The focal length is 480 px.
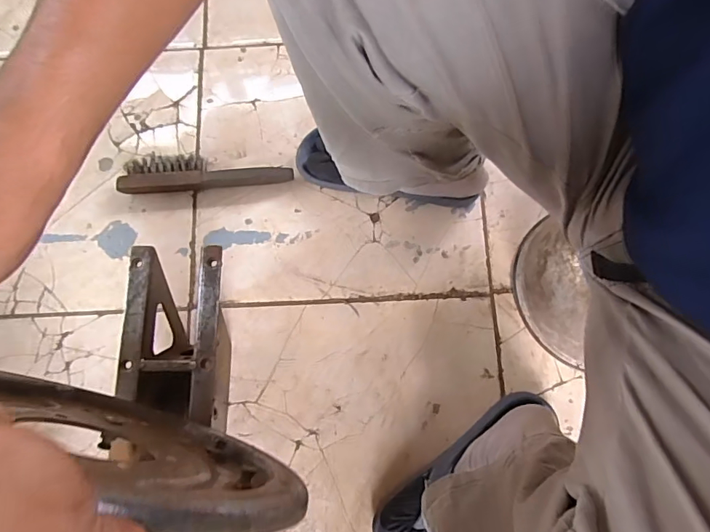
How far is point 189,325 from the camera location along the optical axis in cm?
64.0

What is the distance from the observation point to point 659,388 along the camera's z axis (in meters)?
0.275

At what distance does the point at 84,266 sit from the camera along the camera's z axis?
657 mm

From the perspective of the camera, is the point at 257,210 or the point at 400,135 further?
the point at 257,210

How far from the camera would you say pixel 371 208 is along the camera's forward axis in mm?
670

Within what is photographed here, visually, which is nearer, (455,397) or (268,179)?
(455,397)

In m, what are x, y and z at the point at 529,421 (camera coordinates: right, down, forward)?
(0.184, 0.164, 0.501)

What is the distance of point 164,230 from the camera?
666mm

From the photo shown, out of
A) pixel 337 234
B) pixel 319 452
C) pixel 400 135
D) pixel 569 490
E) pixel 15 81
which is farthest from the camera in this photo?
pixel 337 234

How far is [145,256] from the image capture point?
1.695 ft

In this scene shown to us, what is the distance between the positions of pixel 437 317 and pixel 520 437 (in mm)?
201

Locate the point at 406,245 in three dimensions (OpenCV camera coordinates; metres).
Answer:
(0.071, -0.029, 0.659)

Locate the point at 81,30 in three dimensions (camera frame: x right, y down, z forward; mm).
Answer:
(-116, -100, 202)

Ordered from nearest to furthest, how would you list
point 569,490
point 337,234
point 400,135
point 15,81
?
1. point 15,81
2. point 569,490
3. point 400,135
4. point 337,234

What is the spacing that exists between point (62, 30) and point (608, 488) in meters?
0.337

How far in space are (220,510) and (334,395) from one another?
1.262 ft

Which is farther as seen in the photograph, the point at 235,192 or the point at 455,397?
the point at 235,192

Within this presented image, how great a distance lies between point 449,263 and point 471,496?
0.315 metres

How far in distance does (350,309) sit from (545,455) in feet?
1.039

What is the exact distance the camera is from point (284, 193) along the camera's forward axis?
2.213ft

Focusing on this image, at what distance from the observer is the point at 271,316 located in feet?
2.084

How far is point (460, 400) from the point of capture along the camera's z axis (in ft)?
1.976

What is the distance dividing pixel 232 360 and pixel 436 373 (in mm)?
265
